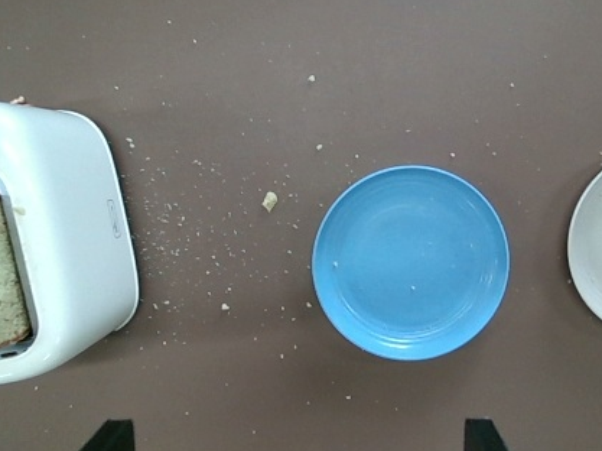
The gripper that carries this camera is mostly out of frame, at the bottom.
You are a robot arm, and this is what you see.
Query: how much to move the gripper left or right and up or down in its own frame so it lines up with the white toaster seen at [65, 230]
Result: left: 207 mm and up: 29 mm
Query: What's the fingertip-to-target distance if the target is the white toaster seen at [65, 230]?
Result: around 353 mm
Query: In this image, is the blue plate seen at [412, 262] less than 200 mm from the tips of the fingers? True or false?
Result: false
